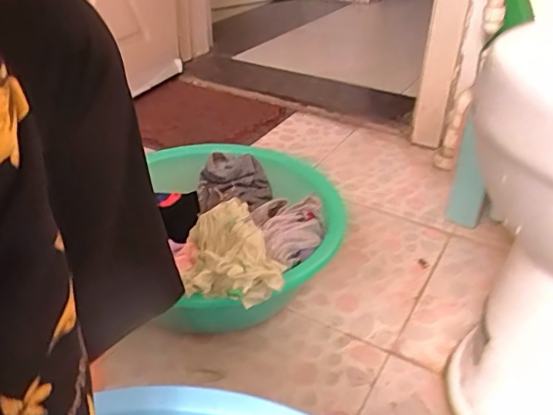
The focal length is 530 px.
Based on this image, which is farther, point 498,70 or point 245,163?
point 245,163

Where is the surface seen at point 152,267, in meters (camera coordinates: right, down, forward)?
(-0.106, 0.051, 0.451)

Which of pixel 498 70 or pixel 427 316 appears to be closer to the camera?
pixel 498 70

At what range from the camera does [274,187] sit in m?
0.83

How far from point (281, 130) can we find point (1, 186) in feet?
3.27

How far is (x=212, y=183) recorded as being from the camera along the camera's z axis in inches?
33.26

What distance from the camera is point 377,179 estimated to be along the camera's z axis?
3.387 ft

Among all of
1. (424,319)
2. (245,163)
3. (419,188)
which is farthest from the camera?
(419,188)

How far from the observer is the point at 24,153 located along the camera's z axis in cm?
24.6

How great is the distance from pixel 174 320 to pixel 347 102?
815 millimetres

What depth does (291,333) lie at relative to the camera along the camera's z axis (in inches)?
28.29

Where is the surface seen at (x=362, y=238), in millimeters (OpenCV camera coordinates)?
(146, 52, 894)

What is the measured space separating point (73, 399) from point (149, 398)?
0.487 feet

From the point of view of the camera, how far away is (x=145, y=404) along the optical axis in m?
0.42

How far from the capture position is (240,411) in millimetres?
417

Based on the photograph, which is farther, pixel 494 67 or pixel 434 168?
pixel 434 168

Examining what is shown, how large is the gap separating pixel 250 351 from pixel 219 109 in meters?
0.81

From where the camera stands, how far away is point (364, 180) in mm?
1041

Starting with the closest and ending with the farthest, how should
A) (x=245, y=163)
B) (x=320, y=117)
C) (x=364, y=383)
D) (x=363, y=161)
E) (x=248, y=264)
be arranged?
1. (x=248, y=264)
2. (x=364, y=383)
3. (x=245, y=163)
4. (x=363, y=161)
5. (x=320, y=117)

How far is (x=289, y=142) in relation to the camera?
1169 millimetres

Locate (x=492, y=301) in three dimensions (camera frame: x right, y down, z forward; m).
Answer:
(0.227, 0.099, 0.553)

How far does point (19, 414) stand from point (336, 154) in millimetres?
957

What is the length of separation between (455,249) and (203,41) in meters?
1.01
